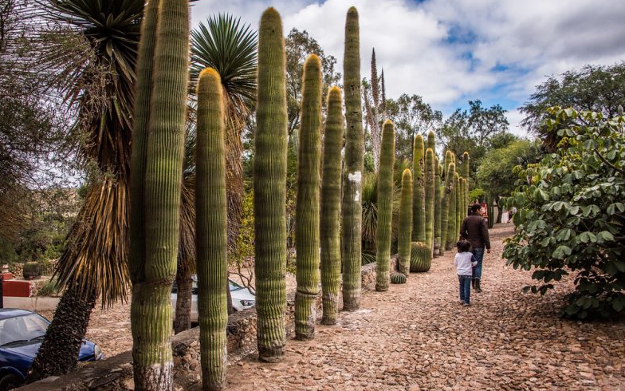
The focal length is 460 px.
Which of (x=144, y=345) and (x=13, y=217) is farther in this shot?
(x=13, y=217)

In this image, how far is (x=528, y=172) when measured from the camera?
7457 mm

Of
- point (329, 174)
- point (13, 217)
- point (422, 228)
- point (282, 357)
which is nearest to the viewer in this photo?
point (13, 217)

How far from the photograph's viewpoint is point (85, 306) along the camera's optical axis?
20.1ft

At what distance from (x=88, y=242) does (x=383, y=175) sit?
24.0 feet

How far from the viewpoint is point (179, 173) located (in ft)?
14.3

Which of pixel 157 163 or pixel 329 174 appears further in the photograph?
pixel 329 174

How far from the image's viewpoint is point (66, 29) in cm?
541

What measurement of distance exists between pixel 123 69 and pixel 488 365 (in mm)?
5946

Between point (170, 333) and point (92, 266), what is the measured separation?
192 cm

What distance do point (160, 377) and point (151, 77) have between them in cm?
295

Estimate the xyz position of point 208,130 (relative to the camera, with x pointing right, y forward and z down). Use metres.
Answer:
(-1.18, 5.17, -0.73)

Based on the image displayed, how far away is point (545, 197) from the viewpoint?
6.15 meters

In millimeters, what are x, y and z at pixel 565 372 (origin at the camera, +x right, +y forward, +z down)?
(2749, 4990, 1918)

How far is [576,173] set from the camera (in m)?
6.33

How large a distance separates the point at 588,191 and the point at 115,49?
21.3ft

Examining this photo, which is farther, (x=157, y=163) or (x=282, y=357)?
(x=282, y=357)

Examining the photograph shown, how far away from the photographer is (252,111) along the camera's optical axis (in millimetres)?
10398

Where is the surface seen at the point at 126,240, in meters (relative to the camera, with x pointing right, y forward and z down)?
(-2.38, 5.84, 0.58)

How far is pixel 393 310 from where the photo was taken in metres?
8.85

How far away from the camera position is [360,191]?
912cm

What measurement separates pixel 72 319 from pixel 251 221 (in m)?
5.41

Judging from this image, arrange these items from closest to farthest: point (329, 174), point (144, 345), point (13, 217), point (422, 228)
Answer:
point (144, 345), point (13, 217), point (329, 174), point (422, 228)
